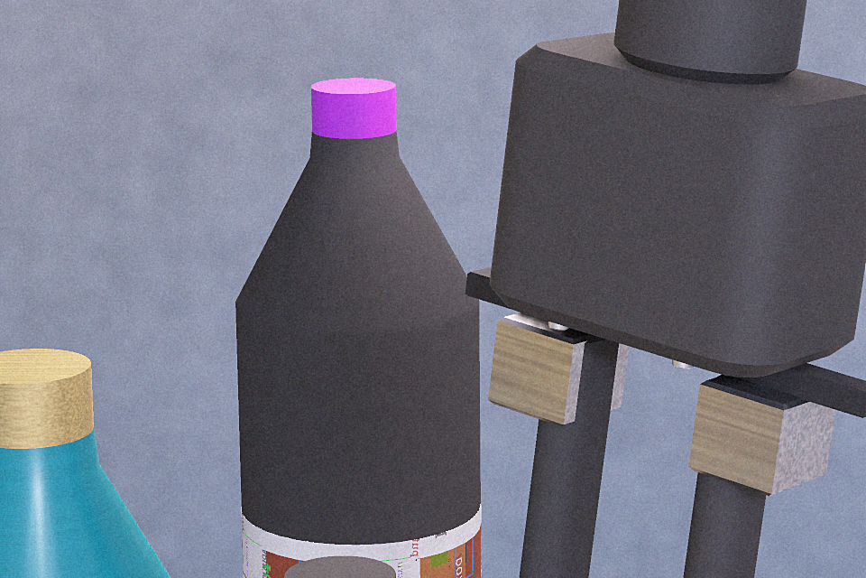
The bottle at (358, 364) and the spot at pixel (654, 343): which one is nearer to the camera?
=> spot at pixel (654, 343)
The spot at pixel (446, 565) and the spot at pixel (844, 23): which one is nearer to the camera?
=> spot at pixel (446, 565)
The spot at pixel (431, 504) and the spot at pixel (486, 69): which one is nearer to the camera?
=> spot at pixel (431, 504)
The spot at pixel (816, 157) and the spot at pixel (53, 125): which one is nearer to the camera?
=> spot at pixel (816, 157)
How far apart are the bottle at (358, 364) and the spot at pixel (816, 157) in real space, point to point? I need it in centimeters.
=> 41.0
